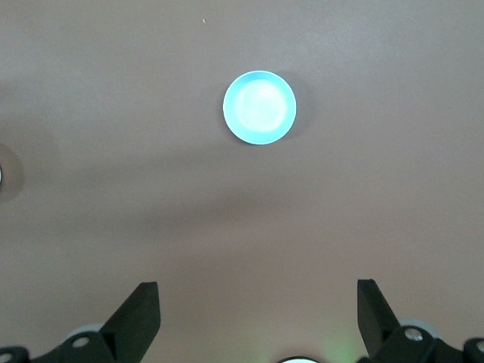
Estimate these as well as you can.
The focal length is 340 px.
Quick one: fingertip distance to the light blue bowl at pixel (x=259, y=101)?
447 mm

